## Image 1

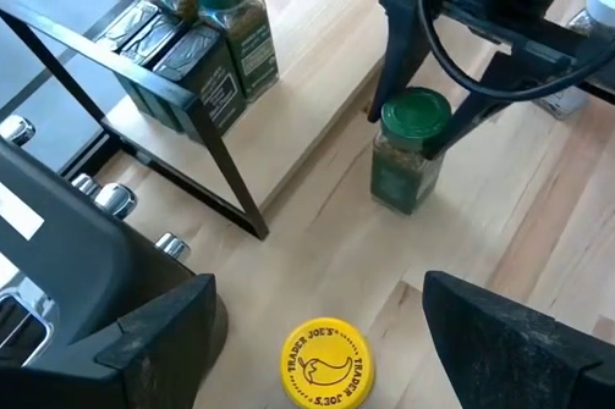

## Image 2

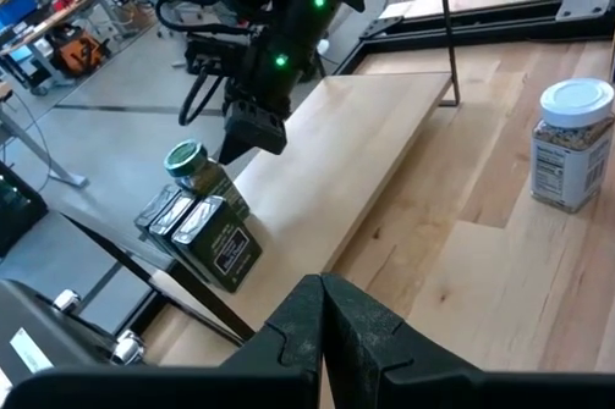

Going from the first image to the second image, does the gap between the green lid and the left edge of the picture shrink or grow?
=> Shrink.
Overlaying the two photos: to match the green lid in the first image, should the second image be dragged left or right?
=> Right.
